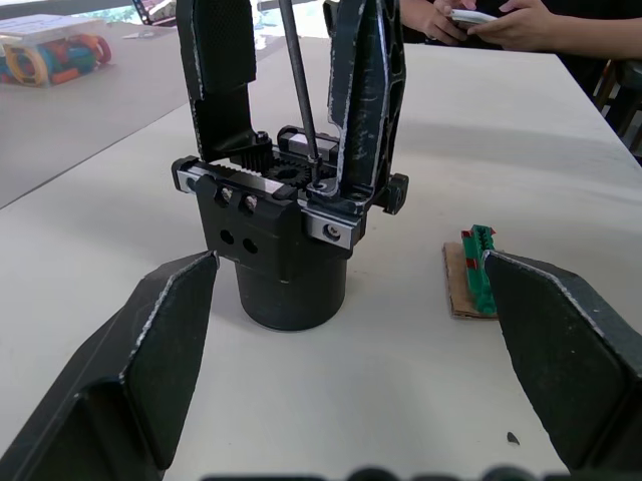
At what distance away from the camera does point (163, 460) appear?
0.217 feet

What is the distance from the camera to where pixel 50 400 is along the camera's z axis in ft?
0.179

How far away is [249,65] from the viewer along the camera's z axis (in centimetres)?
13.8

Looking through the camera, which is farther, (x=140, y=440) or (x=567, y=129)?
(x=567, y=129)

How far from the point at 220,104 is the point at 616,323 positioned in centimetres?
12.8

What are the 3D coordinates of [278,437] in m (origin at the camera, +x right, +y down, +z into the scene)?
(-0.013, 0.065, 0.128)

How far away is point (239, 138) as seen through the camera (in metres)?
0.153

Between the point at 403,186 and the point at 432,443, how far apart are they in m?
0.084

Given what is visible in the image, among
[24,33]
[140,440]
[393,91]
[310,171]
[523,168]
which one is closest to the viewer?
[140,440]

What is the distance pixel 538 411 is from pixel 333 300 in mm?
93

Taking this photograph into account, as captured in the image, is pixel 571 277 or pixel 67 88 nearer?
pixel 571 277

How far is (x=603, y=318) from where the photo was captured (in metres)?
0.065

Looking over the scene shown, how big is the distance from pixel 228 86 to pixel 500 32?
0.703 metres

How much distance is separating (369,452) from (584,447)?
0.234 ft

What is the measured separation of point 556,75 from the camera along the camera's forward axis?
1.580ft

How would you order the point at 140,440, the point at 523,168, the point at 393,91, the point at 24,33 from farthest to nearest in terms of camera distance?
the point at 24,33, the point at 523,168, the point at 393,91, the point at 140,440

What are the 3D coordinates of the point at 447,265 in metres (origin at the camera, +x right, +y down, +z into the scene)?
(0.062, 0.013, 0.190)

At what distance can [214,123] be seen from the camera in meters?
0.141

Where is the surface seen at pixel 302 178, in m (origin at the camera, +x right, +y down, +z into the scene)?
(-0.006, -0.021, 0.140)

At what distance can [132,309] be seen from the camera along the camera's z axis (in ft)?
0.222

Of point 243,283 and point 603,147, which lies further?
point 603,147

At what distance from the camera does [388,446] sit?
0.125 metres
